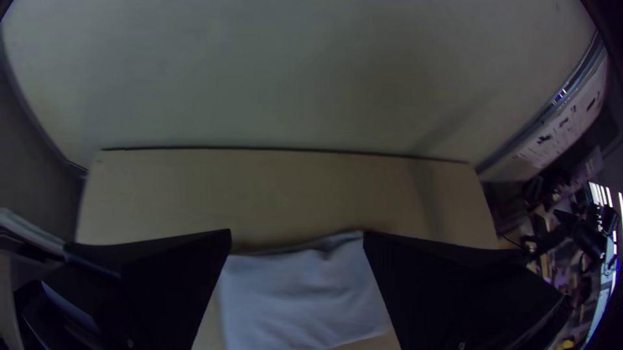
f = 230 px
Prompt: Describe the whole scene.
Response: A dim, wide-angle view looks down past two black gripper fingers at a beige tabletop with a piece of pale fabric on it. A large, plain pale surface fills the area beyond the table. On the right there is a cluttered, darker part of the room with a bright spot of light.

Prompt: Camera distance of point column 159, row 196? Answer in millimeters. Use a full sentence.
Response: The camera depth at point column 159, row 196 is 372 mm.

Prompt: Please report the distance between the lens and point column 334, row 284. Answer in millimeters. Use a full sentence.
Response: Along the camera's viewing axis, point column 334, row 284 is 379 mm out.

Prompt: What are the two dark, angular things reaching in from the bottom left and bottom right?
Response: The gripper's fingers

Prompt: Depth estimate for point column 378, row 259, please. Answer in millimeters. Use a full sentence.
Response: Point column 378, row 259 lies at roughly 89 mm from the camera.

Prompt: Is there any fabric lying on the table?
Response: Yes, there is.

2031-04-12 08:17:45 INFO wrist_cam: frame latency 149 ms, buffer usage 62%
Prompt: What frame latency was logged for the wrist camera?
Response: 149 ms

Prompt: Looking at this photo, what's the depth of the spot at column 299, row 298? Answer in millimeters. Use a full sentence.
Response: The spot at column 299, row 298 sits 352 mm from the camera.

